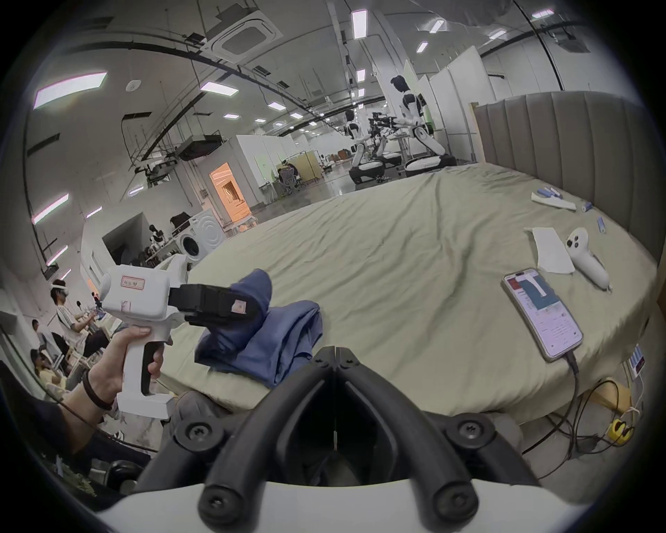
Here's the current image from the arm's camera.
- How far from the camera would you say pixel (376, 163) is?
- 11.9 feet
- How far from the camera would you say pixel (353, 185) is?
- 14.0 feet
- How far from the camera would you say pixel (375, 300) is?
- 1.0 feet
- How far from the camera would you say pixel (416, 116) is?
- 6.0 feet
- How far from the camera would you say pixel (192, 212) is?
- 22.0 feet
- How far from the camera would you say pixel (311, 141) is?
- 22.7 feet
- Depth to pixel (428, 348), please.
- 0.7 feet
